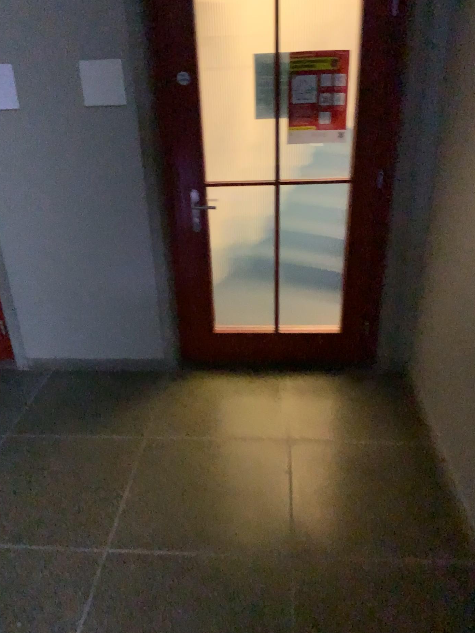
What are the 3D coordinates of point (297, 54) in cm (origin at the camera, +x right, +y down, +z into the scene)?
(28, -123, 257)

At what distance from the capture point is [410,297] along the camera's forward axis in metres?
2.98

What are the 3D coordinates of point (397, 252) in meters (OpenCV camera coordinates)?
(0.85, -0.34, 2.92)

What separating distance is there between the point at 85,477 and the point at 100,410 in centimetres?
51

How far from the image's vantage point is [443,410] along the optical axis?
2.44 m

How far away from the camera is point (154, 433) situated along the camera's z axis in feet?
9.08

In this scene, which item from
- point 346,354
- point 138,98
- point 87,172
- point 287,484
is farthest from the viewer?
point 346,354

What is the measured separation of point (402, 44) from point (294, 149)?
0.67 meters

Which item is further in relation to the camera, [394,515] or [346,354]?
[346,354]

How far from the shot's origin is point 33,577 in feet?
6.68

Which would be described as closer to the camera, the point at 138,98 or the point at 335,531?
the point at 335,531

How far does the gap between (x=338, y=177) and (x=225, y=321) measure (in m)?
1.33

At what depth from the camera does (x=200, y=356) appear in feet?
10.9

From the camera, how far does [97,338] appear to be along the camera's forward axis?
3288 mm

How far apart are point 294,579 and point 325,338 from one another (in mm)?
1556

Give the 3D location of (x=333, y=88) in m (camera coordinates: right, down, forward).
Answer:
(0.46, -1.10, 2.62)

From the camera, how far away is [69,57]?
258 centimetres

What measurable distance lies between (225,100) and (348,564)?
10.1 feet

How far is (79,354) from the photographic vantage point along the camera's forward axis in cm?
334

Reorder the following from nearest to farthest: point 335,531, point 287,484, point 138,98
point 335,531, point 287,484, point 138,98

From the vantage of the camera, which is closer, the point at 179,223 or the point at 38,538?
the point at 38,538

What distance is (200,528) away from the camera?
2218mm

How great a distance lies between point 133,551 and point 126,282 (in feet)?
4.90
